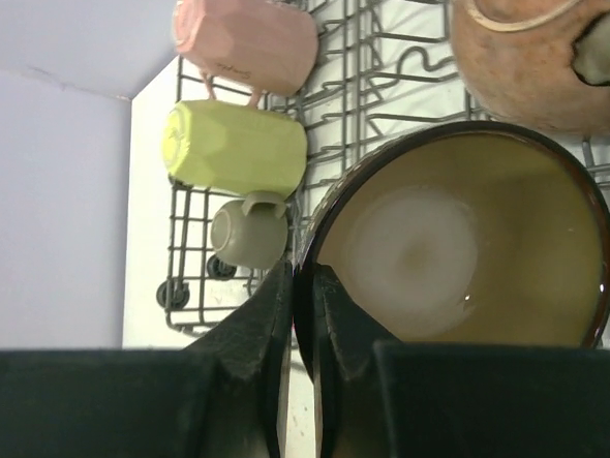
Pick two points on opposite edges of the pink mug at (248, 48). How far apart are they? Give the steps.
Physical size ≈ 12.5 cm
Edges: (174, 23), (311, 69)
Size in the image = √((311 − 174)² + (69 − 23)²) = 145 px
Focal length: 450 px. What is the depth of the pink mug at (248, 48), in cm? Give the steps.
Distance = focal length × physical size / size in the image = 450 × 12.5 / 145 = 38.8 cm
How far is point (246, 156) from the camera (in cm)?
37.9
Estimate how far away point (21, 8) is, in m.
0.611
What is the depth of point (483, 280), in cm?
17.5
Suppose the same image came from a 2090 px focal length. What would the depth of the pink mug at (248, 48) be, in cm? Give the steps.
Distance = focal length × physical size / size in the image = 2090 × 12.5 / 145 = 180.2 cm
